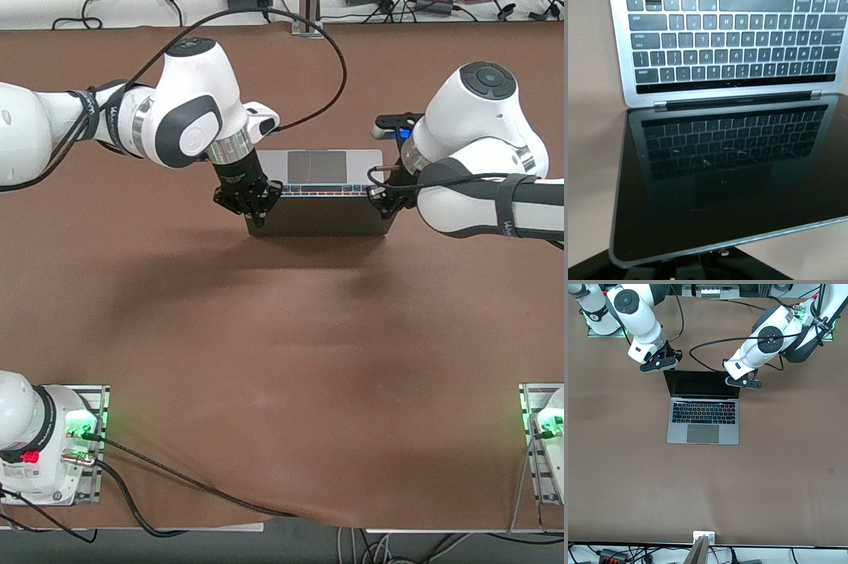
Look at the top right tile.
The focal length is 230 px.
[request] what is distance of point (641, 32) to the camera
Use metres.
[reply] 0.24 m
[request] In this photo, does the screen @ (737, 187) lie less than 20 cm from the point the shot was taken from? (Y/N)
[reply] Y
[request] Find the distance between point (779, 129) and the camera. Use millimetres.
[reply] 223 mm
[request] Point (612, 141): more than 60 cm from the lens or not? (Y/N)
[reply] N
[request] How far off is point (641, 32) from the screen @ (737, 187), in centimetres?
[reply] 20 cm
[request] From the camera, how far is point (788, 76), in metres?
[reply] 0.31 m
